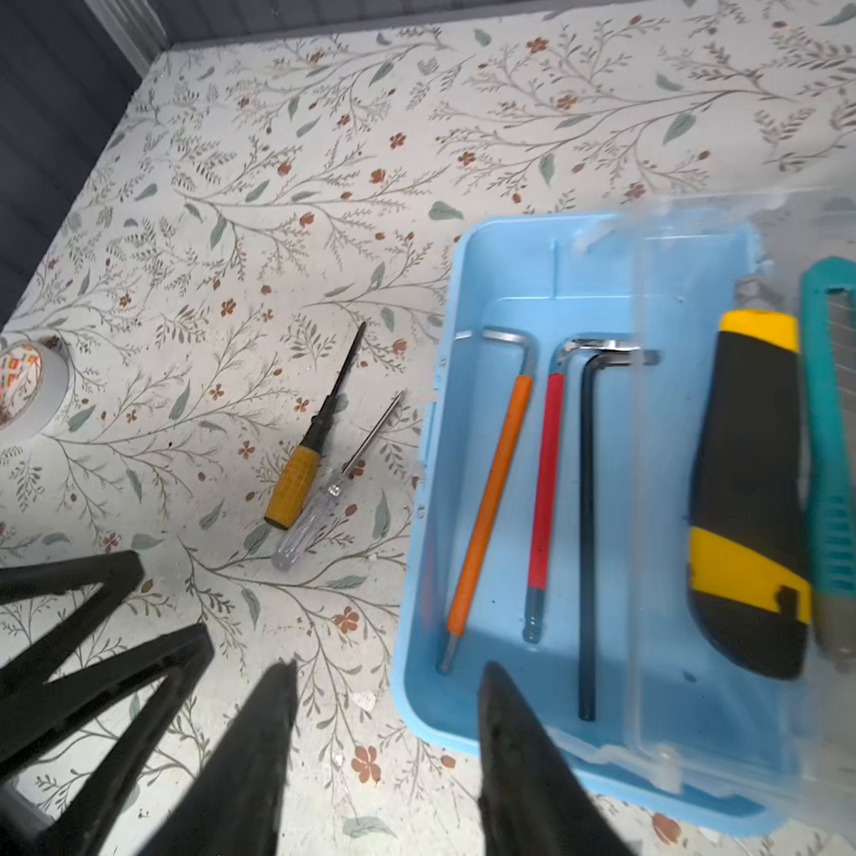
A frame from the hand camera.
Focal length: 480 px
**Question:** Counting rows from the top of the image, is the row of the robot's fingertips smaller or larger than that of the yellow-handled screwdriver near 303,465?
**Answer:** The row number is larger for the robot's fingertips.

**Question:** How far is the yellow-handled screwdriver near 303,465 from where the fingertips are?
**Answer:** The fingertips are 9.8in from the yellow-handled screwdriver near 303,465.

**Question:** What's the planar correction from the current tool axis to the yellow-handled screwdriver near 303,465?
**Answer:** In the gripper's frame, pointing the fingers straight at the yellow-handled screwdriver near 303,465 calls for a shift of 2.1in to the left and 3.6in down.

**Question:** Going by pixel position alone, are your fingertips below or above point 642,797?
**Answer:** The fingertips appear above point 642,797 in the frame.

